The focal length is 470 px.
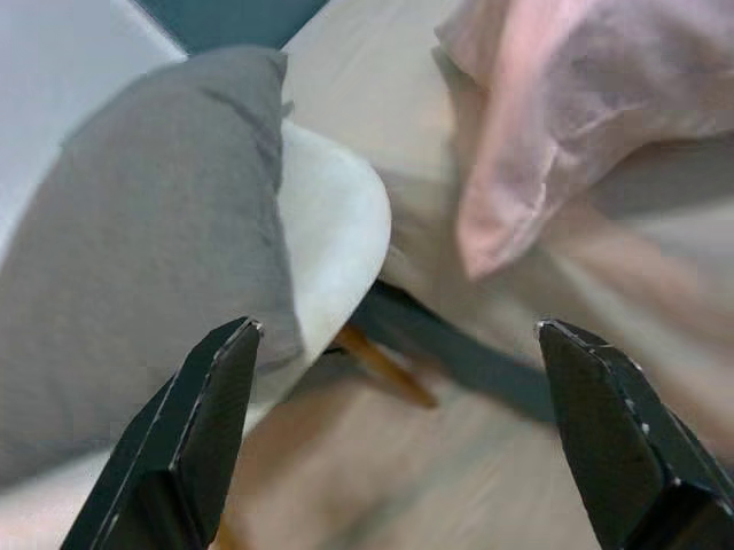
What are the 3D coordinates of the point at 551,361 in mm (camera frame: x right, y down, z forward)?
(42, 19, 109)

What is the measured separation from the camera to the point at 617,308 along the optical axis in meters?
0.38

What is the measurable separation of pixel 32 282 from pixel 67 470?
12.7 centimetres

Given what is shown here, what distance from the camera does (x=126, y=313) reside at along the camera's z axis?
0.891ft

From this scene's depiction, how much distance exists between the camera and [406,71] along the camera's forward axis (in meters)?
0.59

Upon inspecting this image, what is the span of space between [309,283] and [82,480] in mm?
203

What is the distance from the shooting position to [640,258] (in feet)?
1.13

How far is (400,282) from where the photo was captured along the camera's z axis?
1.839 ft

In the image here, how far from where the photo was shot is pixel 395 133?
1.682ft

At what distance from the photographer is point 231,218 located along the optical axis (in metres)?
0.30

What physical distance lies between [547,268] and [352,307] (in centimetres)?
16.3

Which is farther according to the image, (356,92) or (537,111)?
(356,92)

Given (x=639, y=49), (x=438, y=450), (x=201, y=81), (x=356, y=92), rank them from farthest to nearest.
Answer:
(x=438, y=450) > (x=356, y=92) > (x=201, y=81) > (x=639, y=49)

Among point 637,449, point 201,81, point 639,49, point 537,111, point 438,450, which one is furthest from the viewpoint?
point 438,450

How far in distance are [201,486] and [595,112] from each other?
29.9 centimetres

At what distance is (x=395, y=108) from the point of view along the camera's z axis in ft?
1.78

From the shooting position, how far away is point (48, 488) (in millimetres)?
323

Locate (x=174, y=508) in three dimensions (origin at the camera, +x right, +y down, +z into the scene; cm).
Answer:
(-2.8, 3.4, 7.2)

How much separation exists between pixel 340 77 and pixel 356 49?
0.263 feet

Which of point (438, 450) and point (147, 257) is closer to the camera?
point (147, 257)

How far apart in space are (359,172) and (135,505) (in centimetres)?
42.4

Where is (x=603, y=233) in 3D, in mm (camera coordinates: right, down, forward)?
(177, -31, 359)

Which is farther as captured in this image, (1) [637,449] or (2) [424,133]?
(2) [424,133]
